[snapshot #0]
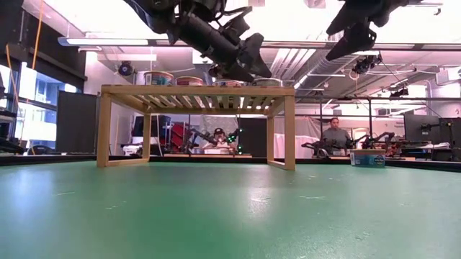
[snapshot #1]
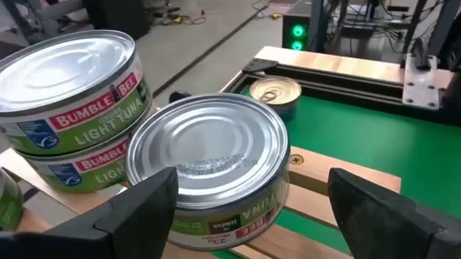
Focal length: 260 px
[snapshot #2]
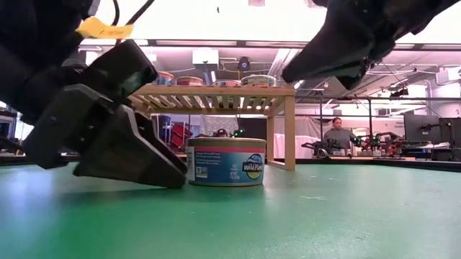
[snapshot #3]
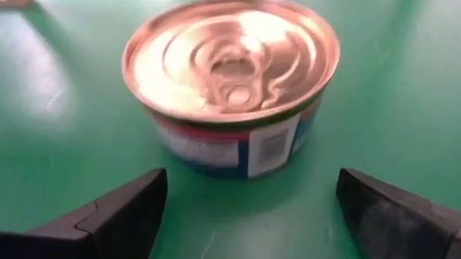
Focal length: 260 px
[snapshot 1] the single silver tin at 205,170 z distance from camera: 0.12 m
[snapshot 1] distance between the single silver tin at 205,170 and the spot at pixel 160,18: 4.02 m
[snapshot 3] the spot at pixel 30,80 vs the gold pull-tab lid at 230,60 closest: the gold pull-tab lid at 230,60
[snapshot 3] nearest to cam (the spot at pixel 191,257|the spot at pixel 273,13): the spot at pixel 191,257
